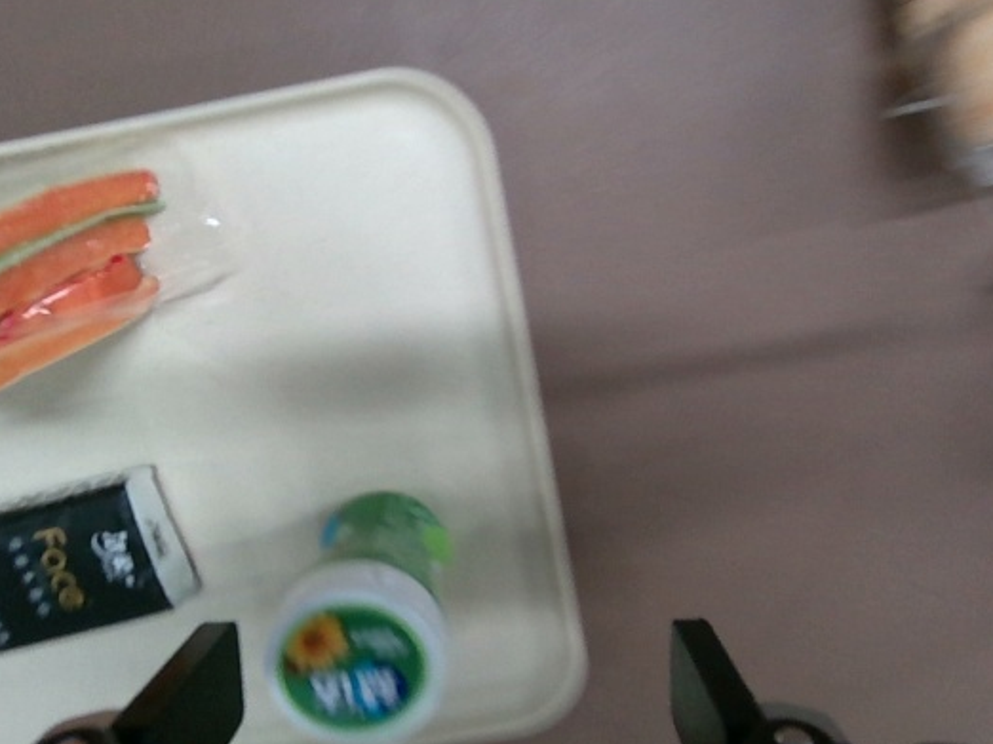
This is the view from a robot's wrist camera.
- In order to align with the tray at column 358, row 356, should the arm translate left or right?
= left
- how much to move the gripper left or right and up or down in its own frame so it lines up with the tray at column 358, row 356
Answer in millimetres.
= 49 left, 44 up
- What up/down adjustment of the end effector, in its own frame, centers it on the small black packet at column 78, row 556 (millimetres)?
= 27 down
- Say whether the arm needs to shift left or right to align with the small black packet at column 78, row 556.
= left
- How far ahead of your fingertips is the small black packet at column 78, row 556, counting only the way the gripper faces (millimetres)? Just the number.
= 108
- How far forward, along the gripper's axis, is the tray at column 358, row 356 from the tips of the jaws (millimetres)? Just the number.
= 135
